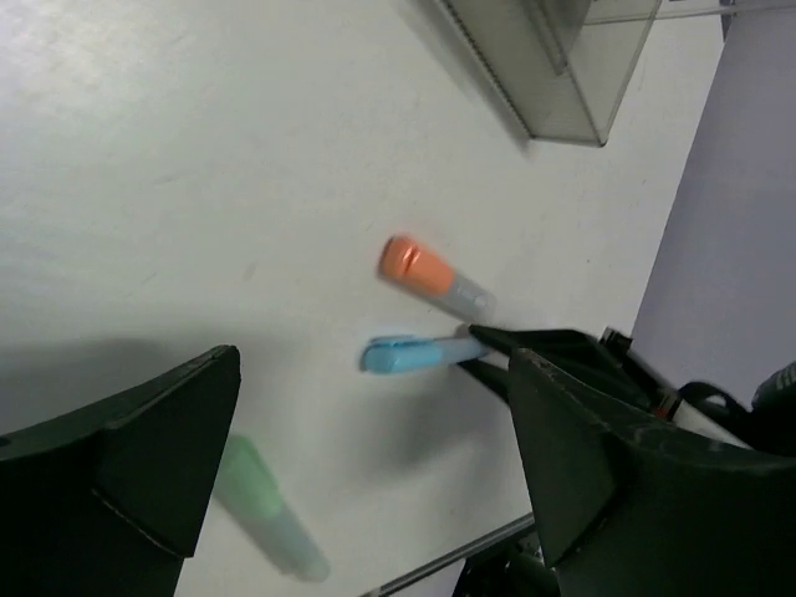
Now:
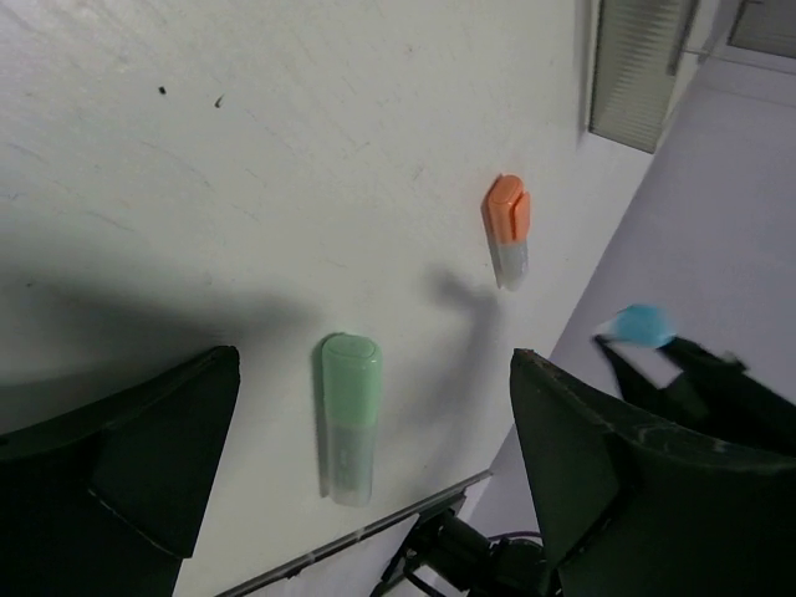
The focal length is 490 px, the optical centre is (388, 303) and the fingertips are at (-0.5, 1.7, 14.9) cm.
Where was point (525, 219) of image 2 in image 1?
[438, 270]
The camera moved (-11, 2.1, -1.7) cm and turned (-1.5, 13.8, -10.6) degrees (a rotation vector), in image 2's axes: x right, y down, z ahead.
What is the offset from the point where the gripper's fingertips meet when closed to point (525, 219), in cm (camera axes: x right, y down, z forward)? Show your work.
In image 1: (438, 270)
Lens distortion: small
Without the rotation = (438, 270) rotated by (1.5, -13.8, 10.6) degrees = (327, 256)
Disparity in x = 327 - 525 = -198 px
Pixels from centre = 327 - 388 = -61 px
Depth = (focal length * move right - pixels from centre * move ahead) / disparity = (490 * (-11) - (-61) * (-1.7)) / (-198) = (-5390 - 103.7) / (-198) = -5493.7 / (-198) = 27.7 cm
Right of the camera = (x - centre x) * depth / focal length = (525 - 388) * 27.7 / 490 = 7.7 cm
Down from the camera = (y - centre y) * depth / focal length = (219 - 303) * 27.7 / 490 = -4.7 cm
Offset = (right, down, depth) - fingertips = (7.7, -4.7, 27.7) - (-0.5, 1.7, 14.9) = (8.2, -6.4, 12.8) cm
Between the fingers? no
